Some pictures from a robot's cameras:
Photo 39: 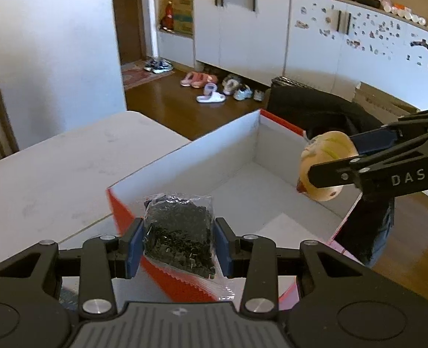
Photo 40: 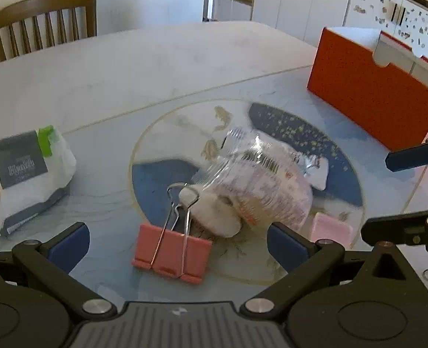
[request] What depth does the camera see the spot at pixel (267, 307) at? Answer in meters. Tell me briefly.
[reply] That's 0.06m.
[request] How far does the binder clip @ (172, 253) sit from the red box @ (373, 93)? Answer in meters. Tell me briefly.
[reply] They're about 0.33m apart.
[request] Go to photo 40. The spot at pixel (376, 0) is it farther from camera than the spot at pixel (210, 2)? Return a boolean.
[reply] False
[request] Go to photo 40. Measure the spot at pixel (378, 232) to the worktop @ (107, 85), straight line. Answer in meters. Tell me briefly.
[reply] Approximately 0.36m.
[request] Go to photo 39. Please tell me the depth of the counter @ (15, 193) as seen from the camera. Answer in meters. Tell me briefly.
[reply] The counter @ (15, 193) sits about 0.41m away.
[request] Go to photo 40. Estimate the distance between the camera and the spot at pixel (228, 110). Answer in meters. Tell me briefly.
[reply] That's 0.34m.
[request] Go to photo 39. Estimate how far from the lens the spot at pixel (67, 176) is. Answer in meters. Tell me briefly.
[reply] About 0.46m from the camera.
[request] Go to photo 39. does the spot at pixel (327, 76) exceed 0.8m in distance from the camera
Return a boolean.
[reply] True
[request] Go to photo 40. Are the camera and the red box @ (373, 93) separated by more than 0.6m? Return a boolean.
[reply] False
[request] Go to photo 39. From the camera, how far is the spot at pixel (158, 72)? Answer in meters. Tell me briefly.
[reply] 2.70m from the camera.
